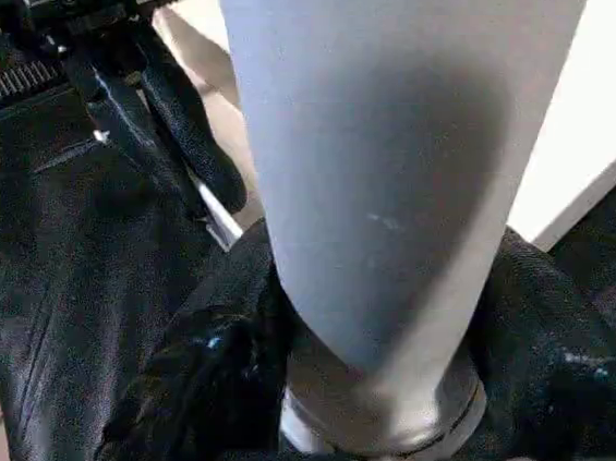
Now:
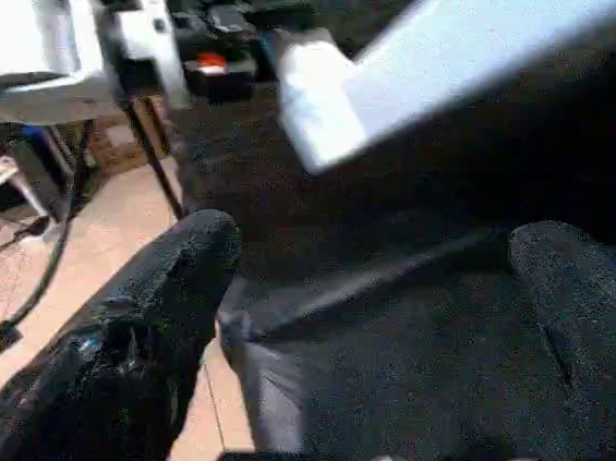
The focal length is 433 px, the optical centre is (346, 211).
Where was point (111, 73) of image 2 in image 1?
out of view
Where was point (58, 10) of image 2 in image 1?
out of view
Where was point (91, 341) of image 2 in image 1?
on the gripper
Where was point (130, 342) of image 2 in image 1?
on the gripper
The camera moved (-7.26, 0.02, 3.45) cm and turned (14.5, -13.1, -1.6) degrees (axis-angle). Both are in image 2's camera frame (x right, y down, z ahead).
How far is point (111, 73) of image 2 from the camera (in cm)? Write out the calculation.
Same point in image 1: out of view, so can't triangulate
Depth ~ 20.1 cm
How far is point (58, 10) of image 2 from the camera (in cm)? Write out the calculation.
Same point in image 1: out of view, so can't triangulate
Depth ~ 19.8 cm
